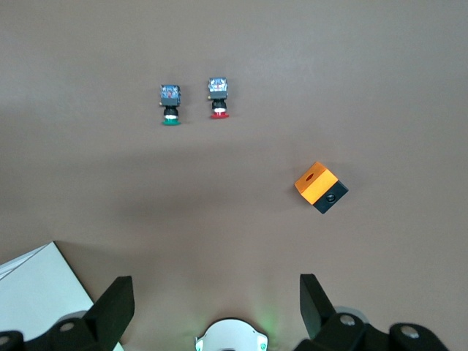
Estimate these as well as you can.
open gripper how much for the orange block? 7 centimeters
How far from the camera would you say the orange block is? 56 centimeters
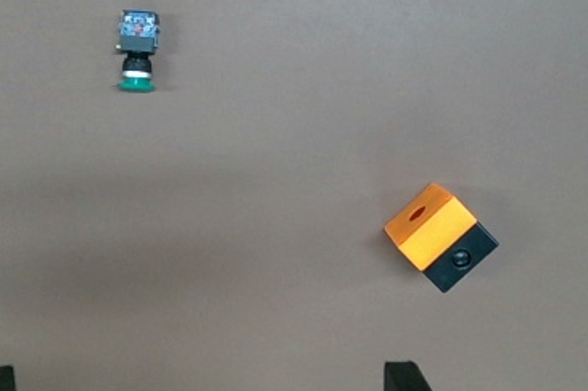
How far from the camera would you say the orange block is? 59 centimeters
